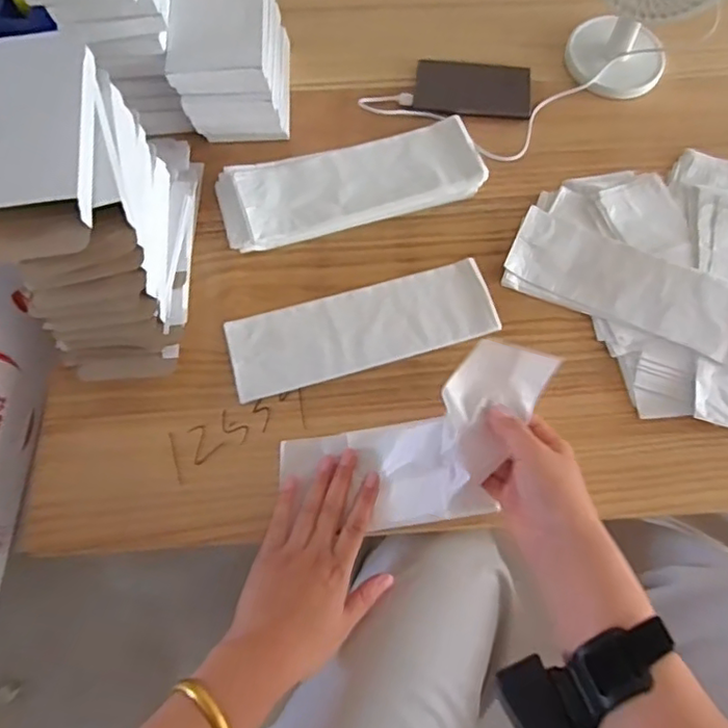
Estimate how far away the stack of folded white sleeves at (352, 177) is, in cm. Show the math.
Edge pixels: (221, 214), (481, 156)
Actual size: about 27.7 cm
Apparent size = sqrt((481 - 221)^2 + (214 - 156)^2) = 266 px
Focal length: about 620 px
Distance from the camera = focal length * actual size / apparent size = 620 * 27.7 / 266 = 64.6 cm
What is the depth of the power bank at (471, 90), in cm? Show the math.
Edge pixels: (414, 87), (531, 95)
Actual size: about 13.2 cm
Apparent size = sqrt((531 - 414)^2 + (95 - 87)^2) = 117 px
Distance from the camera = focal length * actual size / apparent size = 620 * 13.2 / 117 = 69.9 cm
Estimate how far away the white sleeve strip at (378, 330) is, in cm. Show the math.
Edge pixels: (230, 365), (490, 295)
Actual size: about 25.9 cm
Apparent size = sqrt((490 - 230)^2 + (365 - 295)^2) = 269 px
Distance from the camera = focal length * actual size / apparent size = 620 * 25.9 / 269 = 59.7 cm
